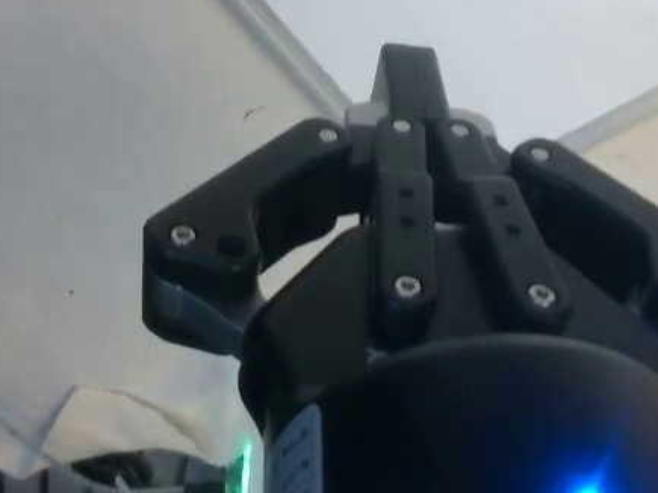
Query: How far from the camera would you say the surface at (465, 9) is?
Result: About 49 cm from the camera.
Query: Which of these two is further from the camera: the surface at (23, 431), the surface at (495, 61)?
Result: the surface at (23, 431)
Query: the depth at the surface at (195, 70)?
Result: 53 cm.
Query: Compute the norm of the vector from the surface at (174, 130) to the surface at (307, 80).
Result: Around 10 cm, point to point.
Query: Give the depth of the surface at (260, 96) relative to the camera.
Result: The depth is 54 cm.
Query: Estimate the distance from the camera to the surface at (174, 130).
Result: It's 56 cm away.
